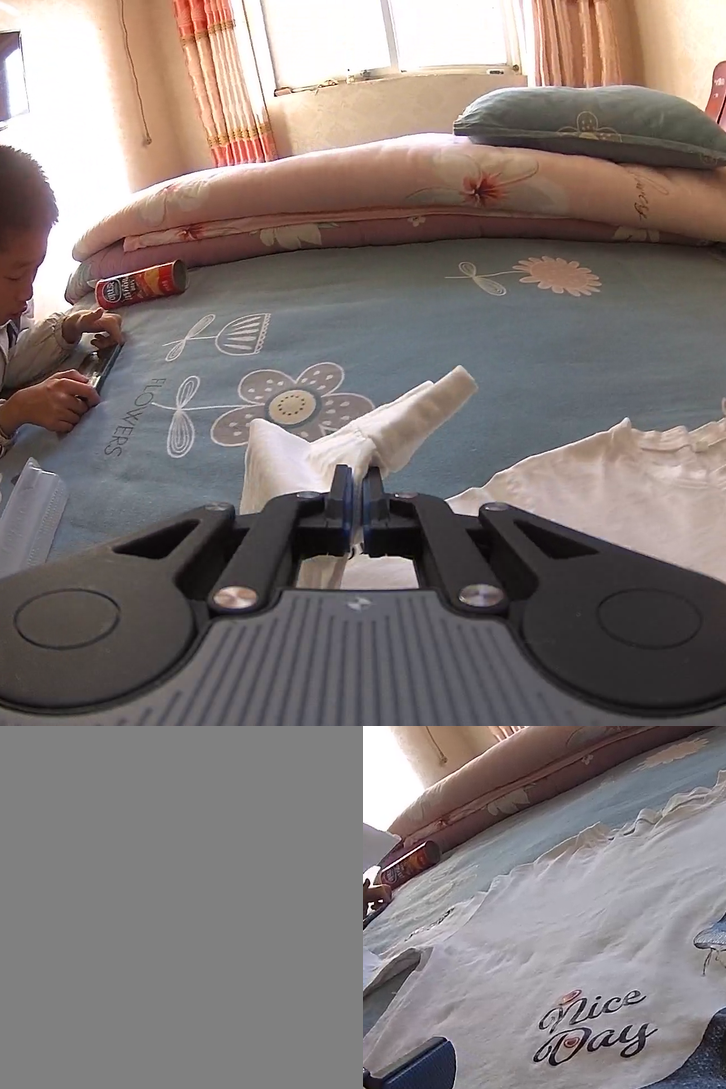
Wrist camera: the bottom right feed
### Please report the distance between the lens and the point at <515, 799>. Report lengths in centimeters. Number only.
121.9

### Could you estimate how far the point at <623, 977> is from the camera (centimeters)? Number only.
25.4

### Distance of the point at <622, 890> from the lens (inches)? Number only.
14.3

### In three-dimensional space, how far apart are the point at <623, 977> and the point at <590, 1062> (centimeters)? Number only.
6.2

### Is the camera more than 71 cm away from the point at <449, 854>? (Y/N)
Y.

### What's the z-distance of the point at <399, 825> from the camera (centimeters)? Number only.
147.3

